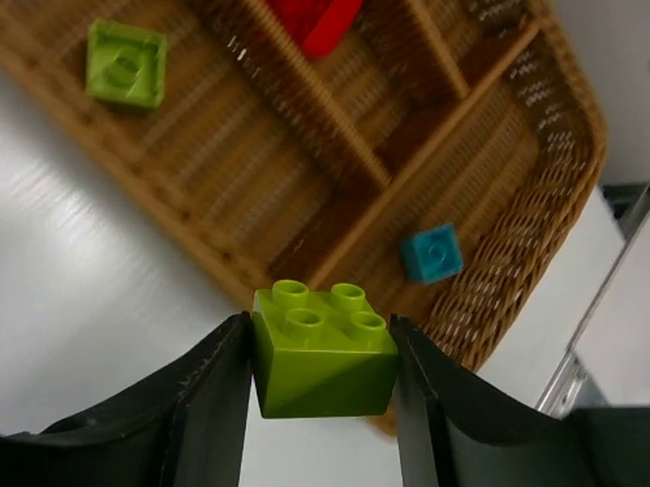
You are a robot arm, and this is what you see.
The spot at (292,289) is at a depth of 5.9 inches.
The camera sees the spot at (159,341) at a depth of 11.0 inches.
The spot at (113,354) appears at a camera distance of 10.6 inches.
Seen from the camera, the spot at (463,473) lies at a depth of 2.3 inches.
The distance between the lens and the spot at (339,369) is 4.7 inches.
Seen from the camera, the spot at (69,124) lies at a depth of 8.0 inches.
